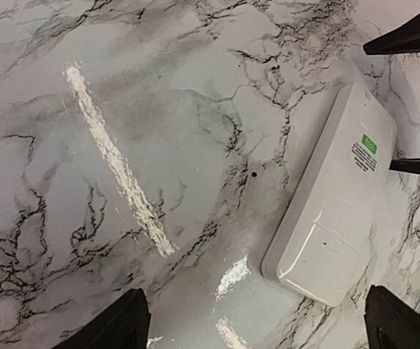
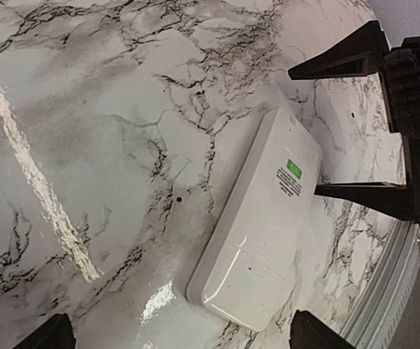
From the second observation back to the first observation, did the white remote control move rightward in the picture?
yes
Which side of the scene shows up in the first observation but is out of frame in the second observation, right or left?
left
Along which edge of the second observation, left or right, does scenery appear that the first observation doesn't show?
right
